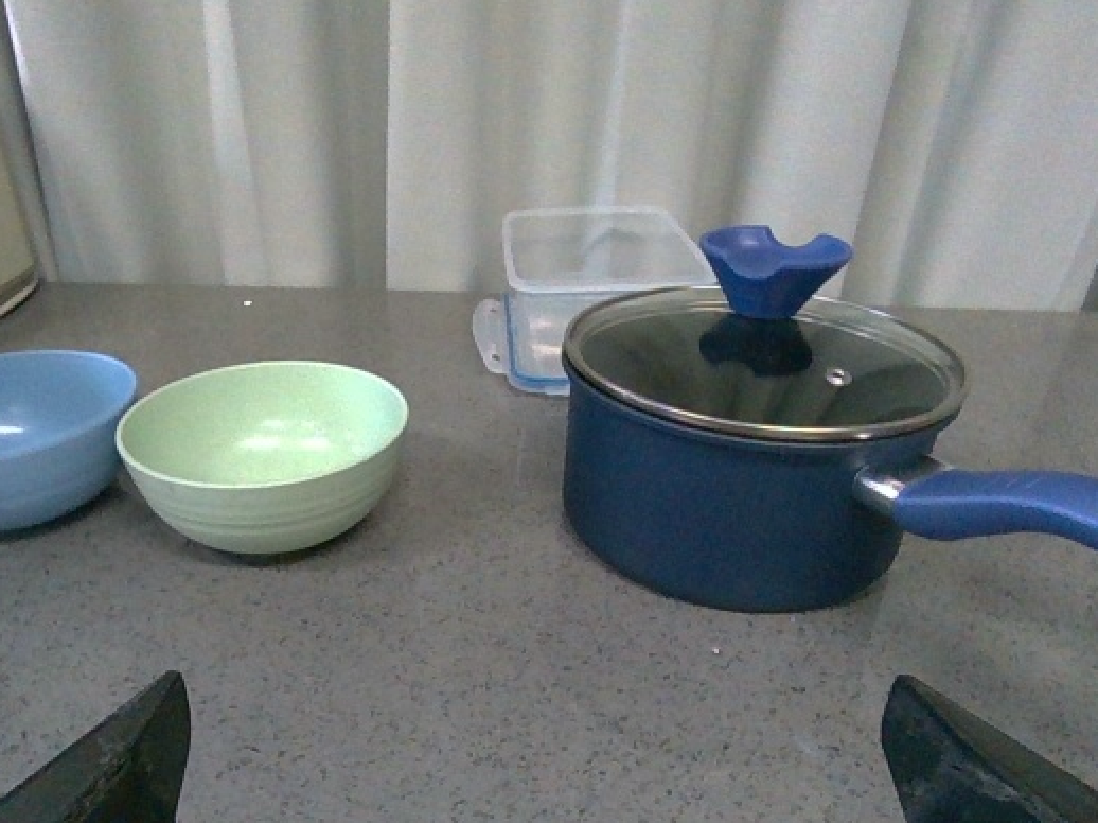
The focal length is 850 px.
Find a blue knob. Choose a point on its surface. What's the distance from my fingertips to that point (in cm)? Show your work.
Where the fingertips would meet: at (516, 696), depth ≈ 10.0 cm
Blue knob: at (768, 278), depth ≈ 33.6 cm
Ahead = object depth − fingertip depth = 33.6 − 10.0 = 23.6 cm
Right of the fingertips ≈ 11.9 cm
Down from the fingertips ≈ -11.4 cm
Total distance = √(ahead² + right² + down²) = √(23.6² + 11.9² + (-11.4)²) = 28.8 cm
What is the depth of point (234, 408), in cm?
44.8
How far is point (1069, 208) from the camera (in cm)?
67.4
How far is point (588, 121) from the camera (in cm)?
68.4
